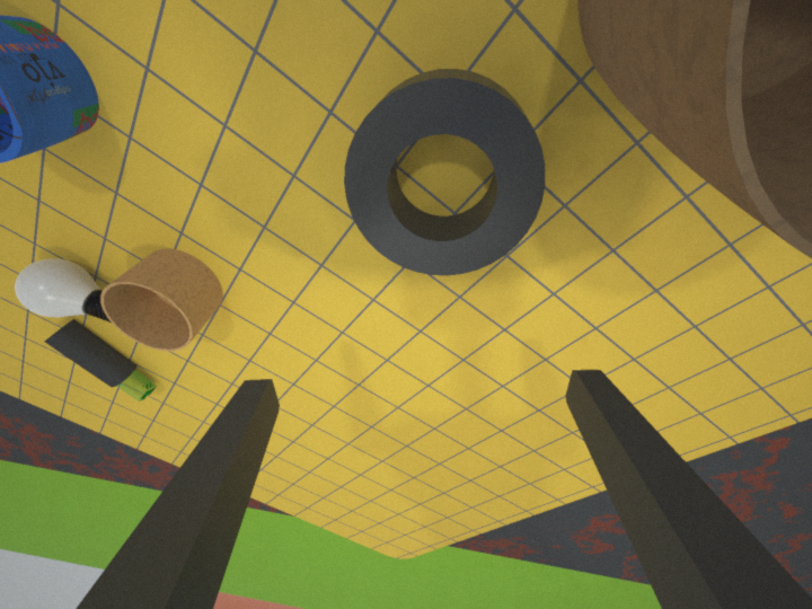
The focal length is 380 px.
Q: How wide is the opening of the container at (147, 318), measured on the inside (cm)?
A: 3.4
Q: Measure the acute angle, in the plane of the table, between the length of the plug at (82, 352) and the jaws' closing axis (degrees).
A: 60
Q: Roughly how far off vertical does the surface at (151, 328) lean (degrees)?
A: 1
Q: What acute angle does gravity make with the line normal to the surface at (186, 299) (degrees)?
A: 89
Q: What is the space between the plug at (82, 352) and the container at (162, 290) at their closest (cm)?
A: 5.4
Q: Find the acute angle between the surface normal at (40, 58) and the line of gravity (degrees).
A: 88
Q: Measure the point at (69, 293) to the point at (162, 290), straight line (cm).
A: 5.1
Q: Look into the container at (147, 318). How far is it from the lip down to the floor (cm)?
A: 2.3
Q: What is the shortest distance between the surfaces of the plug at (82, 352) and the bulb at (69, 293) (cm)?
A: 2.1
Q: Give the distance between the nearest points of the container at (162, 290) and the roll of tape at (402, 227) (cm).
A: 7.9
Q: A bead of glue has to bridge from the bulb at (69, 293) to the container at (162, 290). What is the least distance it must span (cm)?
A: 0.7
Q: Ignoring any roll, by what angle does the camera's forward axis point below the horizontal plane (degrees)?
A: 52
